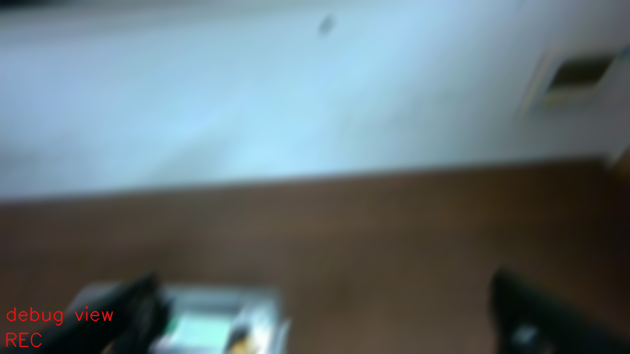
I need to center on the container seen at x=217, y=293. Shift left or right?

Left.

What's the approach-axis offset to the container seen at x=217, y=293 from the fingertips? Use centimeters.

Roughly 28.0 cm.

